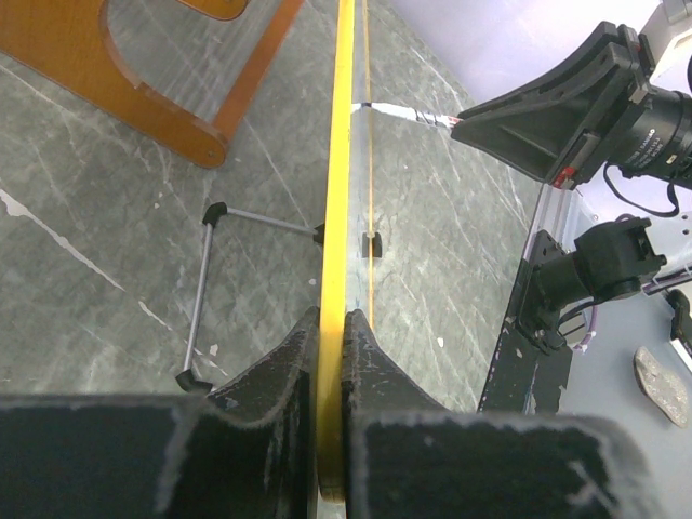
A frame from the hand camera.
The 3D distance between point (x=215, y=39) and point (x=315, y=64) comes to 4.8 inches.
The range from the camera to point (x=215, y=39) is 18.6 inches.
A straight line from point (x=292, y=271) to point (x=151, y=172) would be 5.6 inches long.
